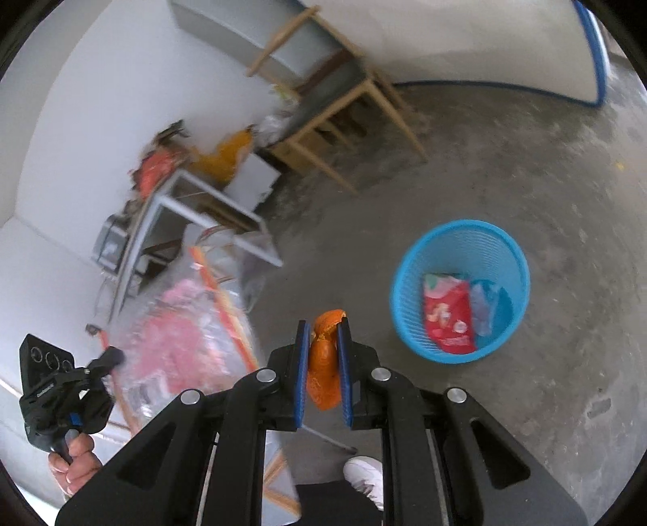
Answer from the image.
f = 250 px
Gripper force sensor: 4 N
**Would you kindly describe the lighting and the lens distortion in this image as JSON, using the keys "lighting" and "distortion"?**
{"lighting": "bright enough to see clearly", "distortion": "strong fisheye"}

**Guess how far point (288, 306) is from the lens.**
104.9 centimetres

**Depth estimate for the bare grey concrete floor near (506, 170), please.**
53.6 centimetres

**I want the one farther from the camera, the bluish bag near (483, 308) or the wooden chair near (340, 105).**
the wooden chair

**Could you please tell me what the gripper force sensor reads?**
It reads 4 N.

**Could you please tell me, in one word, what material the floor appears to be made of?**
Concrete

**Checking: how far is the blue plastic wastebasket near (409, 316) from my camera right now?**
43.0 centimetres

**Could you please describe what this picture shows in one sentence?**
A fisheye view looks down past a black gripper holding a crinkled orange item, with a blue basket containing packets on a grey floor, a wooden chair, a cluttered shelf and a person's hand and shoe nearby.

